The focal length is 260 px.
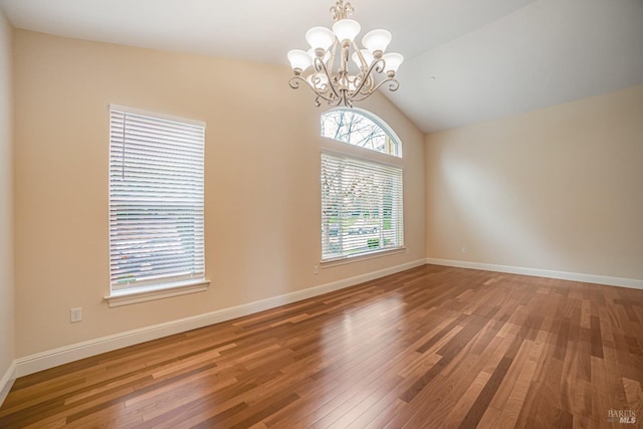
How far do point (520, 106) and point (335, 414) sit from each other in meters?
5.74

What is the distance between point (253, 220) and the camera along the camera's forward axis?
3.14 metres

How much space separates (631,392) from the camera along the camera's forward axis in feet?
5.52

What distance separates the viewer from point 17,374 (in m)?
1.94

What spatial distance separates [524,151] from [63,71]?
655 cm

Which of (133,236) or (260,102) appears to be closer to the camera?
(133,236)

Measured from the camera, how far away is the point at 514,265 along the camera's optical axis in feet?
16.6

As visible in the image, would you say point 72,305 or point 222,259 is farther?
point 222,259

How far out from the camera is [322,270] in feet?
12.7

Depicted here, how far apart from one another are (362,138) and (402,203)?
5.48 feet

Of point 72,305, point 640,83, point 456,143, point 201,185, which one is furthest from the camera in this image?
point 456,143

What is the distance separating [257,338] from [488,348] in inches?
82.1

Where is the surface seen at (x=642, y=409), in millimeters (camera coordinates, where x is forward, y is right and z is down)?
(1541, 1889, 1147)

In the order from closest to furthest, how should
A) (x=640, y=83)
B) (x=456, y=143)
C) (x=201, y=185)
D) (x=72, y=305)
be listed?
(x=72, y=305)
(x=201, y=185)
(x=640, y=83)
(x=456, y=143)

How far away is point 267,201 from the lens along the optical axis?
3.28 m

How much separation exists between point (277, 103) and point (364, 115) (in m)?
2.00

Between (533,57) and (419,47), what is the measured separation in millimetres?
1630

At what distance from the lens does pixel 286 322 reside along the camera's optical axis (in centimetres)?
288

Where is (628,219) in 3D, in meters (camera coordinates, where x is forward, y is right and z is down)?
(4.04, 4.74, 0.08)

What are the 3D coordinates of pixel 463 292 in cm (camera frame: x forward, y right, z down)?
(388, 211, 116)

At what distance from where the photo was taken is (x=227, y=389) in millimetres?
1781

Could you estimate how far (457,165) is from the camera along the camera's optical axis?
5773 millimetres

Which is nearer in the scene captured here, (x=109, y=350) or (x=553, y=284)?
(x=109, y=350)
